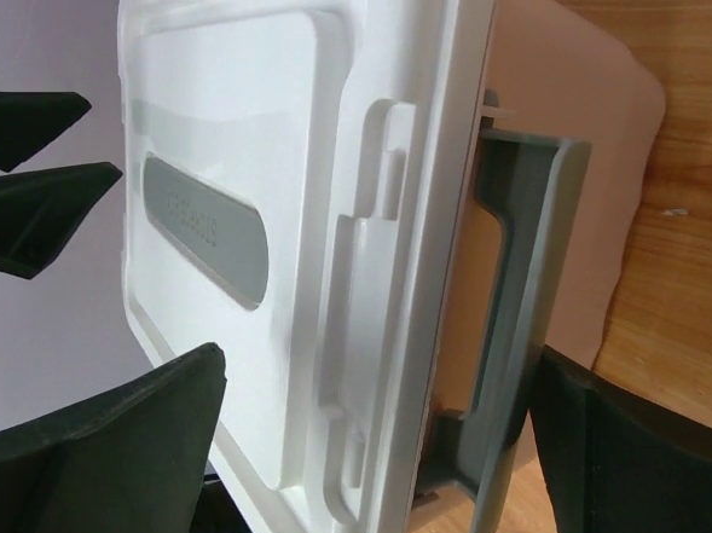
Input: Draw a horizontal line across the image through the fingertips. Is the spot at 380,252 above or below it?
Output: above
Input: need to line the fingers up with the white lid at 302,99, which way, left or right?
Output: left
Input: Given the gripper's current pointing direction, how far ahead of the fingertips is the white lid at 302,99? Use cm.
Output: approximately 5 centimetres
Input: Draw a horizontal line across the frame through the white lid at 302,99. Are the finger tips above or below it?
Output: below
